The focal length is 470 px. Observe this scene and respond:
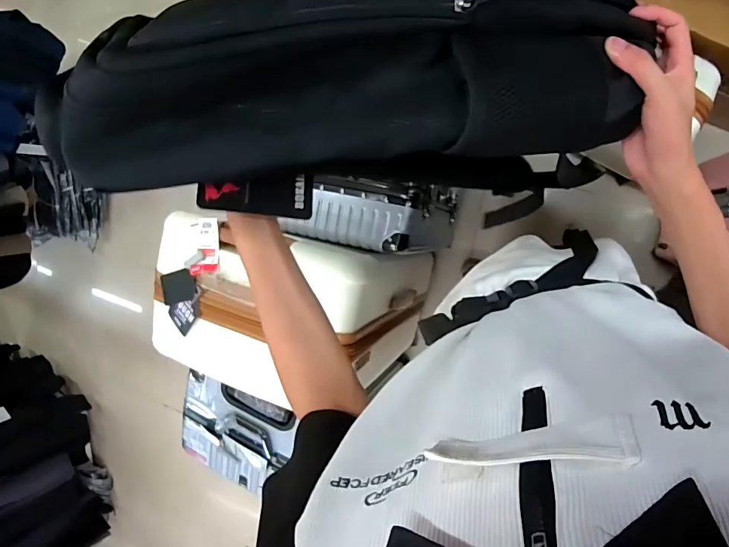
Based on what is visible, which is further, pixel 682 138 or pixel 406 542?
pixel 682 138

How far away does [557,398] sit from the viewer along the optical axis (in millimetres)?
257

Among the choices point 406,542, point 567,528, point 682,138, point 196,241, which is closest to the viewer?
point 567,528

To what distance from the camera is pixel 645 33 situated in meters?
0.262

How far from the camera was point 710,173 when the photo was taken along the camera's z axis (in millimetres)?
834

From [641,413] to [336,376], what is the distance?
0.273 meters

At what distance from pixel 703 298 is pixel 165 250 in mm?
972

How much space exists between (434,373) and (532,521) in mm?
191

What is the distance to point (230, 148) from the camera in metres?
0.276

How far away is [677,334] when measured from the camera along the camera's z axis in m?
0.295

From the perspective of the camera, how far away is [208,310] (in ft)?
3.022

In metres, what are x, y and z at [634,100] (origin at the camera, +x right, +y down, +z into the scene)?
(0.179, -0.124, 0.264)

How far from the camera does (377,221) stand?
35.21 inches

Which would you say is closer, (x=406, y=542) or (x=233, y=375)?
(x=406, y=542)

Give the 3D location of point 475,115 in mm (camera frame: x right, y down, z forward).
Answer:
(63, -95, 258)

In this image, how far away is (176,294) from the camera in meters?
0.949

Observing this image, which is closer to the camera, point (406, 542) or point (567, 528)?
point (567, 528)

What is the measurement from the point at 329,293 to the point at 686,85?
2.077ft

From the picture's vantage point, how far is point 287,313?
0.415m

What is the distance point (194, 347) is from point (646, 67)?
96.3 centimetres

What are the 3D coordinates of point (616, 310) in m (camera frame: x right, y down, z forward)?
(0.211, 0.030, 0.349)

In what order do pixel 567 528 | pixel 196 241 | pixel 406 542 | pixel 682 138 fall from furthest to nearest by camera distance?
pixel 196 241 → pixel 682 138 → pixel 406 542 → pixel 567 528

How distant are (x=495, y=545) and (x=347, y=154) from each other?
9.16 inches
